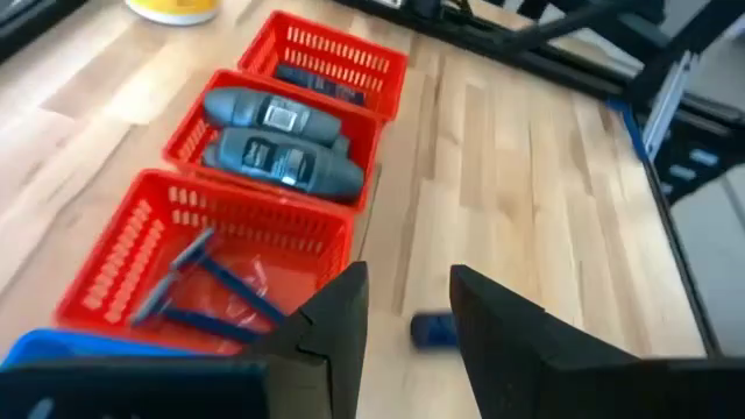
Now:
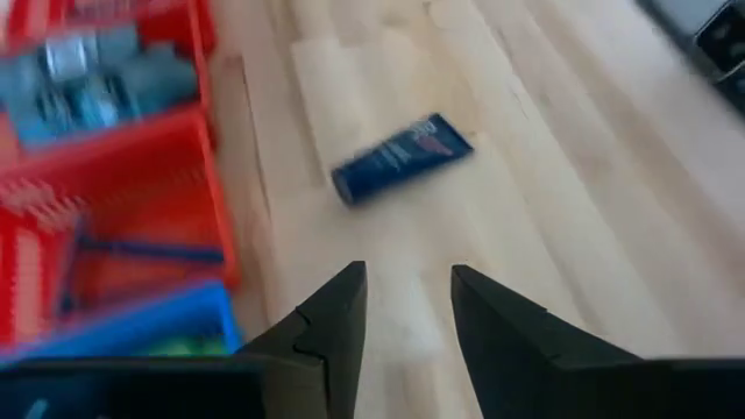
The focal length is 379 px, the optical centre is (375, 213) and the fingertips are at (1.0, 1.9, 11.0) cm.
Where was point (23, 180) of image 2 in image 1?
[192, 186]
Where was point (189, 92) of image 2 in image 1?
[351, 192]
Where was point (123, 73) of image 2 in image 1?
[316, 154]
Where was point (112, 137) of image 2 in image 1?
[281, 197]
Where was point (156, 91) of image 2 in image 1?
[331, 180]
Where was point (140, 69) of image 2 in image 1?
[326, 155]
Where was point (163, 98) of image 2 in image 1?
[333, 188]
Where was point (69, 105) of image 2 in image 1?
[266, 158]
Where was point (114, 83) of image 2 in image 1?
[307, 161]
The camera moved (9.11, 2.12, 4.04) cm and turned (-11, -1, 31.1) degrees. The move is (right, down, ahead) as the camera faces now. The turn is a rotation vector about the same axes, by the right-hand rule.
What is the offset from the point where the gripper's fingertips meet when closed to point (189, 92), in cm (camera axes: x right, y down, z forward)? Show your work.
Match in image 1: (351, 192)
Lens distortion: small
Corrected for the turn = (351, 192) rotated by (11, 1, -31.1) degrees = (330, 135)
Parallax in x = 330 − 189 = 141 px
Pixels from centre = 330 − 375 = -45 px
Depth = (focal length × move right − pixels from centre × move ahead) ÷ parallax = (379 × 9.11 − (-45) × 4.04) ÷ 141 = (3452.69 − (-181.8)) ÷ 141 = 3634.49 ÷ 141 = 25.8 cm
Right of the camera ≈ -12.8 cm
Down from the camera ≈ -8.3 cm
From the fingertips = (right, down, depth) − fingertips = (-12.8, -8.3, 25.8) − (1.0, 1.9, 11.0) = (-13.8, -10.2, 14.8) cm
Would closing now pinch that exact spot? no
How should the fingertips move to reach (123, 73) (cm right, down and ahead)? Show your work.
Match in image 1: (316, 154)
Lens distortion: small
Corrected for the turn = (316, 154) rotated by (11, 1, -31.1) degrees = (278, 120)
Parallax in x = 278 − 123 = 155 px
Pixels from centre = 278 − 375 = -97 px
Depth = (focal length × move right − pixels from centre × move ahead) ÷ parallax = (379 × 9.11 − (-97) × 4.04) ÷ 155 = (3452.69 − (-391.88)) ÷ 155 = 3844.57 ÷ 155 = 24.8 cm
Right of the camera ≈ -16.7 cm
Down from the camera ≈ -9.3 cm
From the fingertips = (right, down, depth) − fingertips = (-16.7, -9.3, 24.8) − (1.0, 1.9, 11.0) = (-17.7, -11.2, 13.8) cm
Would closing now pinch that exact spot? no
